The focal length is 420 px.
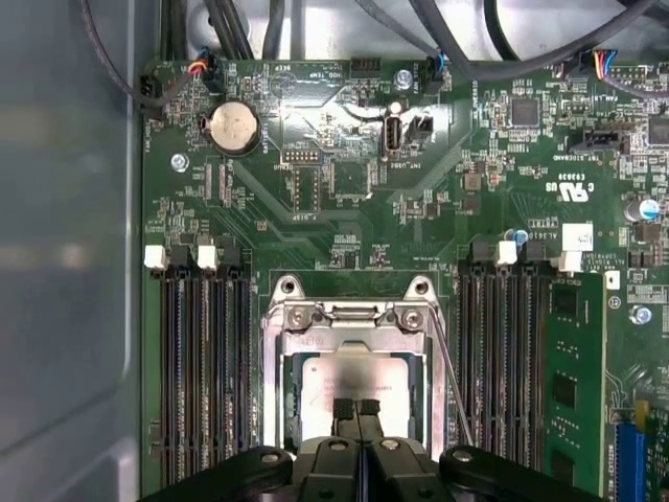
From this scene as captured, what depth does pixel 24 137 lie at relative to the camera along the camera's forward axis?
0.113m

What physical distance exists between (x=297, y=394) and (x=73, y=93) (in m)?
0.135

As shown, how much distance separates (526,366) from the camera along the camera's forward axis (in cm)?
17.0

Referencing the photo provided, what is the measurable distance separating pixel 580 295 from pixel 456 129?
82 millimetres

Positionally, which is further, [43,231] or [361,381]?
[361,381]

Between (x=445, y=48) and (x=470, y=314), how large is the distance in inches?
4.04

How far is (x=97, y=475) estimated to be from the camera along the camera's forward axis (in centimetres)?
15.0

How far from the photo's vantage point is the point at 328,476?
0.094m

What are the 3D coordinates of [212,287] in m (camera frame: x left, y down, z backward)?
(0.049, 0.013, -0.171)

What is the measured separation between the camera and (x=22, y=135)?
0.112m

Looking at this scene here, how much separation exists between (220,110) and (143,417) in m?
0.133

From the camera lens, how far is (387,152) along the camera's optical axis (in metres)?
0.166

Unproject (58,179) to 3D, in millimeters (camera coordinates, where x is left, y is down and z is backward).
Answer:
(85, -24, -127)

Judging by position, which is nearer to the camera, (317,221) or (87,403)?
(87,403)

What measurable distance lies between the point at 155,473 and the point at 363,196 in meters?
0.146

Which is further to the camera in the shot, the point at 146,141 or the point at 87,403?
the point at 146,141

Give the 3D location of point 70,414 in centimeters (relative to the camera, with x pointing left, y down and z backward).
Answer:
(8.5, 5.2, -13.3)

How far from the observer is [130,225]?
0.169 m

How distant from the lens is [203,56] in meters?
0.157

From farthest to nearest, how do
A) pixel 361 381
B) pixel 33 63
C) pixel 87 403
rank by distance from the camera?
1. pixel 361 381
2. pixel 87 403
3. pixel 33 63

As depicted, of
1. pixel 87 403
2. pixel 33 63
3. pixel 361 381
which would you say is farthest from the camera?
pixel 361 381

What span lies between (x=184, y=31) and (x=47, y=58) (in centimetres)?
8.4

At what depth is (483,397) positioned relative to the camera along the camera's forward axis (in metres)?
0.172
